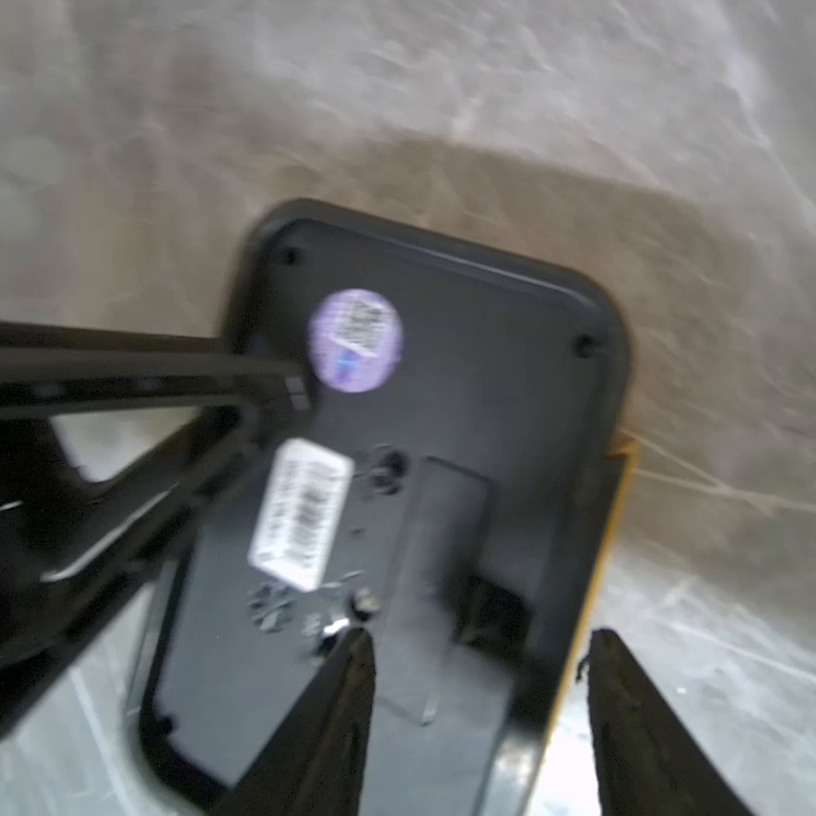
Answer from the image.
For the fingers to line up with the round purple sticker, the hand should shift 0.03 m left.
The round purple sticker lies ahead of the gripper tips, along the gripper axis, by 0.05 m.
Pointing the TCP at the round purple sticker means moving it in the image up.
